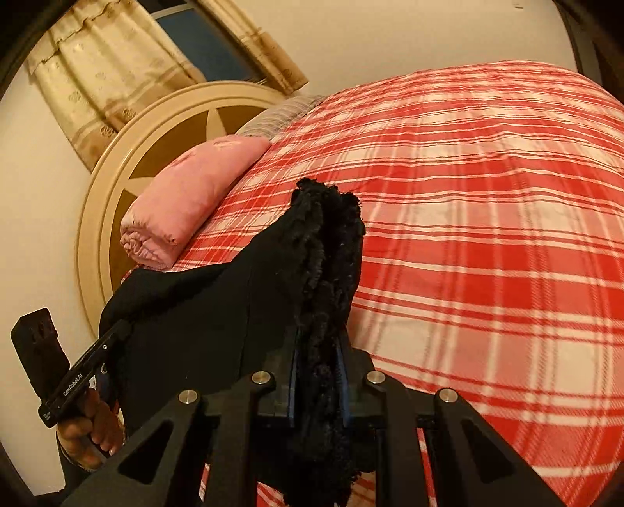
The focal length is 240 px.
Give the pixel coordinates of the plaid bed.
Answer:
[488, 234]

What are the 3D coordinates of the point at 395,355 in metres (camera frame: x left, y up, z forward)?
(-0.071, -0.076, 0.193)

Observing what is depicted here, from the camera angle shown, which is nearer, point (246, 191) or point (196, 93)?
point (246, 191)

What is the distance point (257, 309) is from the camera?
14.6cm

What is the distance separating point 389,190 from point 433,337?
0.759ft

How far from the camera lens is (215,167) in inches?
25.66

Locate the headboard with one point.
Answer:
(98,218)

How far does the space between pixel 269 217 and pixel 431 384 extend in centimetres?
41.1

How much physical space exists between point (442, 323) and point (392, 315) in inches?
1.97

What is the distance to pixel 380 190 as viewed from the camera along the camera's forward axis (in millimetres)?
345

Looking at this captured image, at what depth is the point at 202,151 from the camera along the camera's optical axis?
2.217 ft

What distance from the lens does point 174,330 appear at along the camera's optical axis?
194 millimetres

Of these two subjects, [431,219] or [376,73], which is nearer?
[431,219]

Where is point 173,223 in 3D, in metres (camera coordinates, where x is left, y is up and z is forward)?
(0.365, 0.117, 0.539)

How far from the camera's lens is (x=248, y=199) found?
0.596 metres

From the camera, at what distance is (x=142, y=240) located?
1.897 ft

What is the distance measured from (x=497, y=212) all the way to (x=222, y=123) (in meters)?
1.366

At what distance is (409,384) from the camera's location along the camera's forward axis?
17.0cm

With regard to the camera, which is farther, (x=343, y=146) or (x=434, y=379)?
(x=343, y=146)
